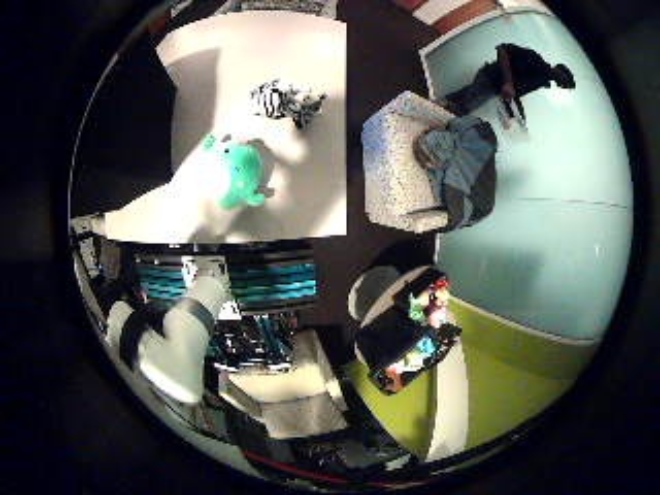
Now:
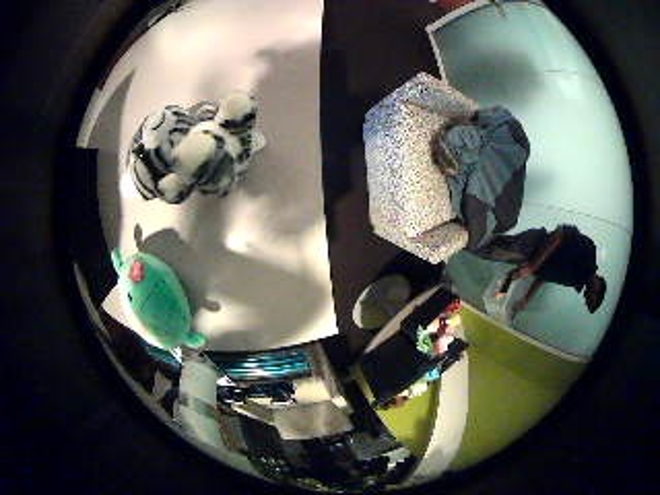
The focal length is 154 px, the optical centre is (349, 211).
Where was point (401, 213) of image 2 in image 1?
[390, 196]
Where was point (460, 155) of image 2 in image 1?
[436, 153]
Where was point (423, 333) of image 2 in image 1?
[415, 301]
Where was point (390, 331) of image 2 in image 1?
[384, 305]
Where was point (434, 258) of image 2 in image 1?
[418, 228]
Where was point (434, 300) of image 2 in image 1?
[423, 278]
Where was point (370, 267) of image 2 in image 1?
[364, 255]
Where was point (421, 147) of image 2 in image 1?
[405, 147]
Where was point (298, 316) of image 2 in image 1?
[324, 209]
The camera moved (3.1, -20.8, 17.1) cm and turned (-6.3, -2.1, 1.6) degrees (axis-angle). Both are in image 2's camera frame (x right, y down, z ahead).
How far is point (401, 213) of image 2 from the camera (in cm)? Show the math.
Same point in image 1: (390, 196)
Lens distortion: small
Corrected for the turn = (390, 196) rotated by (6.3, 2.1, -1.6) degrees = (396, 177)
Shift in y = 177 - 213 = -36 px
Pixels from centre = 177 - 211 = -34 px
Depth = (focal length · move down - pixels from centre · move ahead) / shift = (154 · (-20.8) - (-34) · 17.1) / (-36) = (-3203.2 - (-581.4)) / (-36) = -2621.8 / (-36) = 72.8 cm
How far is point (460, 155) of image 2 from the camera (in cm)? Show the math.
Same point in image 1: (436, 153)
Lens distortion: too large to triangulate
Depth by eye ≈ 59.7 cm
